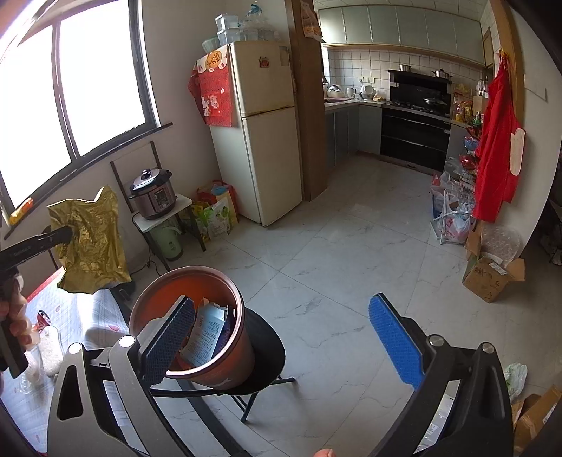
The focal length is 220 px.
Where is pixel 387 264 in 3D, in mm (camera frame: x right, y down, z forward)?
(705, 198, 1279)

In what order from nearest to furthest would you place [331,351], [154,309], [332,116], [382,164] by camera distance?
1. [154,309]
2. [331,351]
3. [332,116]
4. [382,164]

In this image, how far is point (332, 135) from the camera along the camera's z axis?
208.5 cm

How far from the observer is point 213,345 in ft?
1.30

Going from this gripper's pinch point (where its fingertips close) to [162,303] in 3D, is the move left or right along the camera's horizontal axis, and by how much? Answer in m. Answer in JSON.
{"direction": "left", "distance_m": 0.280}

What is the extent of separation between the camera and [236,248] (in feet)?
5.12

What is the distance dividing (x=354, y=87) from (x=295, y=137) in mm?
2145

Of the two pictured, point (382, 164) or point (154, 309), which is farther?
point (382, 164)

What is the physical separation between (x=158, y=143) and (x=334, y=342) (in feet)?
5.65

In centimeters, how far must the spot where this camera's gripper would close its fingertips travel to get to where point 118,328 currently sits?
43.9

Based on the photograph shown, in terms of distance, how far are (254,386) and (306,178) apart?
1632 millimetres

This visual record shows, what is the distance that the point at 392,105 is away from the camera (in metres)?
2.06

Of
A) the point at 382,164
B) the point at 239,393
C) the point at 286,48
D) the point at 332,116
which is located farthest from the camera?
the point at 382,164

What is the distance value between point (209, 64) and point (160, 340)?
1587 mm

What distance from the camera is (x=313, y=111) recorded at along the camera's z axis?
1526mm

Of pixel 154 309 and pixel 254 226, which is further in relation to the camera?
pixel 254 226

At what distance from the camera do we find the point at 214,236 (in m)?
1.64

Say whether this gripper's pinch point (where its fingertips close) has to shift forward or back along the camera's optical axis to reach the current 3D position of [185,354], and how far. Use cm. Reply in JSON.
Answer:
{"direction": "forward", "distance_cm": 29.4}

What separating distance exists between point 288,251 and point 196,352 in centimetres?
110.3

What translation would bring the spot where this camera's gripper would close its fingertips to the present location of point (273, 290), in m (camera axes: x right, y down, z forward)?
(-0.040, 0.296, 1.112)

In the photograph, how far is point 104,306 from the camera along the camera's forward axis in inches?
14.86

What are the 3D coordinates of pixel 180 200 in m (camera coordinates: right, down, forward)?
(-0.658, -0.221, 1.326)

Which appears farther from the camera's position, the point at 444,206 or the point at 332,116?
the point at 332,116

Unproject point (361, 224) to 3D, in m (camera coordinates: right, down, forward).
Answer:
(0.643, -0.075, 1.616)

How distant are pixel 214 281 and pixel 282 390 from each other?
0.70 m

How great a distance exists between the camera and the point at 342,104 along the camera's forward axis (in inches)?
79.33

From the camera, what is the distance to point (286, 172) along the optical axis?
1608 mm
